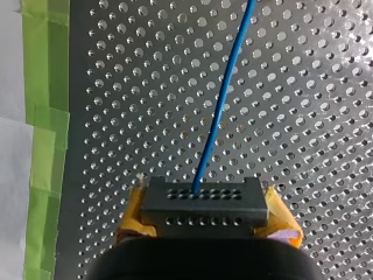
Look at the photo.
The picture puts the spot at x=145, y=136 at a depth of 0.400 m.
Looking through the camera, the spot at x=27, y=169 is about 0.437 m away.
Of the spot at x=150, y=77 and the spot at x=16, y=214, the lower depth value goes to the spot at x=150, y=77.
Relative to the camera, the spot at x=226, y=177 sits at a depth of 0.405 m.
Looking through the camera, the spot at x=181, y=13 is about 0.351 m away.
The picture puts the spot at x=203, y=45 at a depth of 0.359 m.
